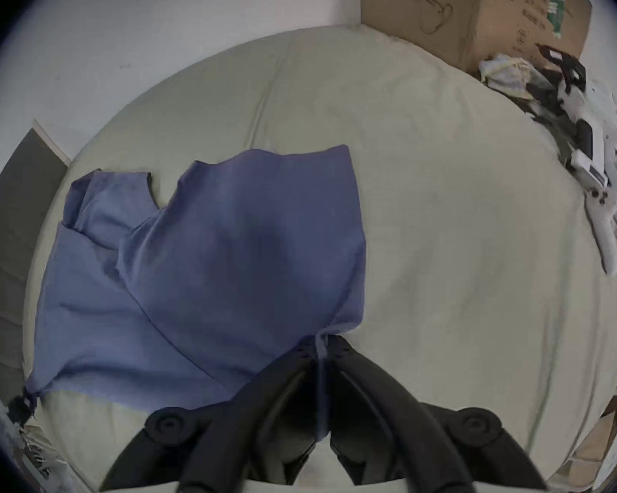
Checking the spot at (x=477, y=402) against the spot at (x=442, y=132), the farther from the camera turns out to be the spot at (x=442, y=132).
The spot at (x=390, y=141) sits 6.9 inches from the camera.
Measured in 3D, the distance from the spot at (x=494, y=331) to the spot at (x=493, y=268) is 1.8 inches.
